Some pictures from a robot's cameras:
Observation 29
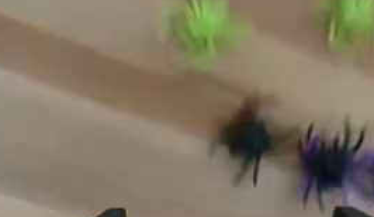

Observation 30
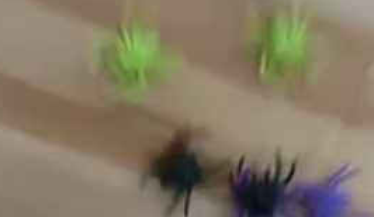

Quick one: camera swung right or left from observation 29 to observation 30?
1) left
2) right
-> 2
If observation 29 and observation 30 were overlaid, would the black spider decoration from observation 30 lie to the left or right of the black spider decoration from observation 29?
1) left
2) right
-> 1
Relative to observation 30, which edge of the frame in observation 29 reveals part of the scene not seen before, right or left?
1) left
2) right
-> 1
